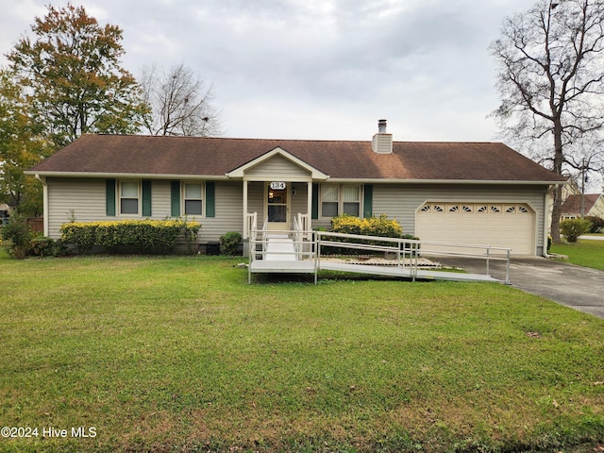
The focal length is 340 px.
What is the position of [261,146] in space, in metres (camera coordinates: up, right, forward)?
(3.69, -1.86, 15.61)

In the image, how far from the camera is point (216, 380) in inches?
138

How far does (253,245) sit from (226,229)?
5164 mm

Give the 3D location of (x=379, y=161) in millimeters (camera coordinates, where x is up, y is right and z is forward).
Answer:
(2776, 3344, 14477)

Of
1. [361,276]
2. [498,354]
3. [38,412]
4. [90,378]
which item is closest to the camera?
[38,412]

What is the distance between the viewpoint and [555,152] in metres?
21.2

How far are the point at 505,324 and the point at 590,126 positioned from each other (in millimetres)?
21877

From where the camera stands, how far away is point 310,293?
7035 mm

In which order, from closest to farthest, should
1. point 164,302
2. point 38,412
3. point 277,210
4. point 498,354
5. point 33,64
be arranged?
point 38,412 → point 498,354 → point 164,302 → point 277,210 → point 33,64

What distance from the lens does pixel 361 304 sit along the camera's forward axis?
627cm

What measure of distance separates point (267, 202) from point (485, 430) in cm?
1109

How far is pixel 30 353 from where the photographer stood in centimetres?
400

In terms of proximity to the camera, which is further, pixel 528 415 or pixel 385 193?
pixel 385 193

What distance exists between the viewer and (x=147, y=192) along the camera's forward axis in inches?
506

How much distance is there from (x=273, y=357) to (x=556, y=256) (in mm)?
14310

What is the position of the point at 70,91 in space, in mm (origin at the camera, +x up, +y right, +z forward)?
(8688, -14864, 21625)

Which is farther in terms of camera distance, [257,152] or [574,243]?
[574,243]

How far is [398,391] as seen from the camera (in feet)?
11.1

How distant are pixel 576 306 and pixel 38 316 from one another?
9.32 meters

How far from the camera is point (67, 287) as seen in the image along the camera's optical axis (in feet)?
23.6

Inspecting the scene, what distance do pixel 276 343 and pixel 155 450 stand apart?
6.50 ft

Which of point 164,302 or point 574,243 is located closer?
point 164,302

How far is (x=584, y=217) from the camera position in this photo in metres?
38.9
